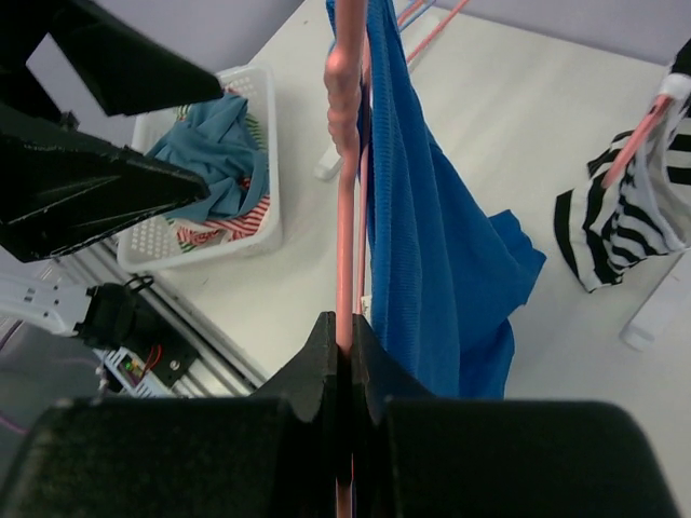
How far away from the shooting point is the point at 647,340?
46.9 centimetres

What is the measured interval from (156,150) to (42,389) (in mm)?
453

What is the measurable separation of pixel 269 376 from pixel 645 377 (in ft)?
1.54

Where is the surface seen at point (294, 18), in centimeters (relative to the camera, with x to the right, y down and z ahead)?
(-11.8, -51.9, 88.9)

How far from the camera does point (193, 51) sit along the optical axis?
0.82m

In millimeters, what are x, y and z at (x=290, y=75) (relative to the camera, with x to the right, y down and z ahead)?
(-116, -371, 826)

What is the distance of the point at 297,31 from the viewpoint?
87.0cm

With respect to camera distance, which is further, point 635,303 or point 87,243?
point 635,303

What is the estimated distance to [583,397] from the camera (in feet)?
1.59

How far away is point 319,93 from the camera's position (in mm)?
786

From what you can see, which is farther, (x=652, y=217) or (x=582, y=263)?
(x=582, y=263)

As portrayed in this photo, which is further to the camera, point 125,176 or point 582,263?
point 582,263

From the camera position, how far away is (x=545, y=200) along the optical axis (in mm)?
588

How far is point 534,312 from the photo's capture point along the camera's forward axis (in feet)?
1.76

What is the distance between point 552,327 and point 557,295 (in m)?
0.04

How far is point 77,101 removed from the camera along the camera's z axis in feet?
2.33

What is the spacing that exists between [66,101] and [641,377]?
3.041ft
